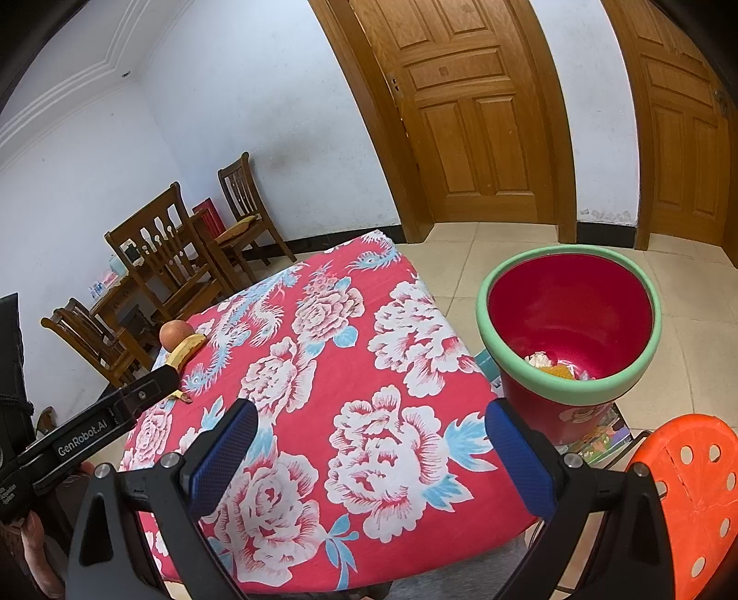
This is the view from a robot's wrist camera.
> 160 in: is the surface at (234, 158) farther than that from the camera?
Nope
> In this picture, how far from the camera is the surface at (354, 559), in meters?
0.15
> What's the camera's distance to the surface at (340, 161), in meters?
1.44
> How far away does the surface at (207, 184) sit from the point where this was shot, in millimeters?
1960
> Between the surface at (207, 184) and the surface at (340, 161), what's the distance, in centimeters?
137
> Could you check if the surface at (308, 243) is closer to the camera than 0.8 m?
Nope
